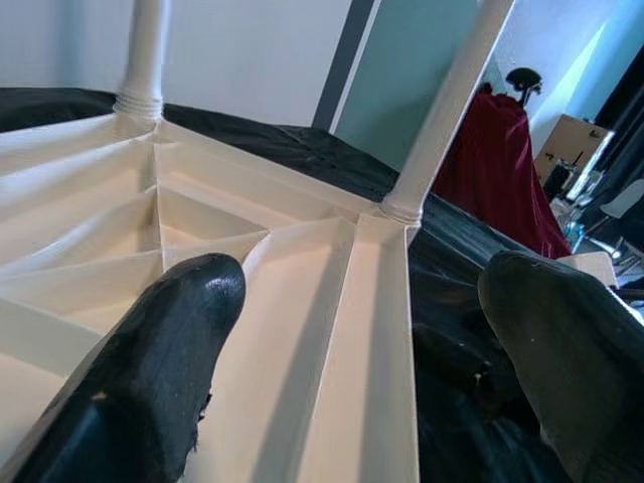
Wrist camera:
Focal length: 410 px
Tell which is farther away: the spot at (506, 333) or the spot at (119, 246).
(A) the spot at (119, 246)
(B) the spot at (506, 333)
(A) the spot at (119, 246)
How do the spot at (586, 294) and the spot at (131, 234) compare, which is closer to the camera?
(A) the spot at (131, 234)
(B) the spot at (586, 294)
(B) the spot at (586, 294)
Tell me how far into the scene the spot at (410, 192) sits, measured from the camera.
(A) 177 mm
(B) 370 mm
(B) 370 mm
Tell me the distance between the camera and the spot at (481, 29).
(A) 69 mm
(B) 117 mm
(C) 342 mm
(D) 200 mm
(C) 342 mm
